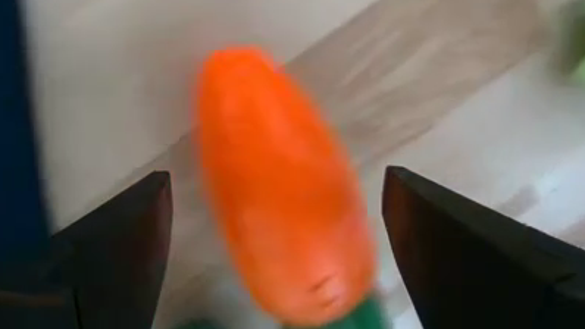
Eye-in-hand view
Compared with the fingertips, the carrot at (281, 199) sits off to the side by 0.1 centimetres to the right.
